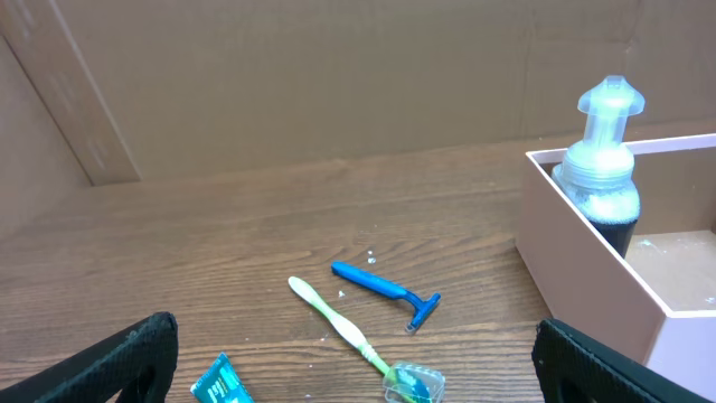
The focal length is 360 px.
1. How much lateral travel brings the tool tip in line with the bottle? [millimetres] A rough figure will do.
Right: 157 mm
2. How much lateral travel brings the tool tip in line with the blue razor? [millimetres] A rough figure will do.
Left: 8 mm
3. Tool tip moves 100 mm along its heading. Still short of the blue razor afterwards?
Yes
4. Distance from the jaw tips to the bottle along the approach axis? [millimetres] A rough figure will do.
155 mm
